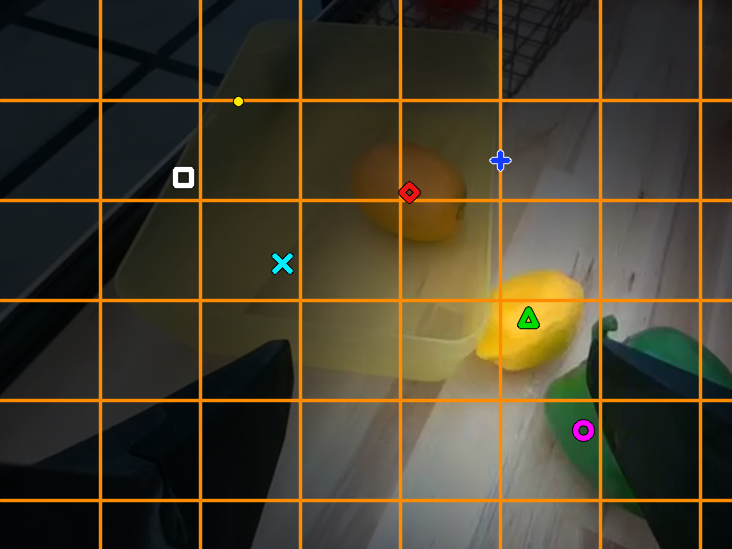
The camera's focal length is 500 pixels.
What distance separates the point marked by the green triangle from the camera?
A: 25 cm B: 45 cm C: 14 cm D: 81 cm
A
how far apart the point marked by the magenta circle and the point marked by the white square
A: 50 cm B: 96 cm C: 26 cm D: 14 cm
C
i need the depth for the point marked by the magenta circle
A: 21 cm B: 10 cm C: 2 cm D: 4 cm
A
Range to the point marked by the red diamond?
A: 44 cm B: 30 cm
B
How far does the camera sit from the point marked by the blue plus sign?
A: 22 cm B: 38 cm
B
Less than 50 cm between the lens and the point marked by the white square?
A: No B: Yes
B
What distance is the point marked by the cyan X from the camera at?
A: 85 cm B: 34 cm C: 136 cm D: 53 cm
B
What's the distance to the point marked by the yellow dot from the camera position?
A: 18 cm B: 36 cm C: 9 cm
B
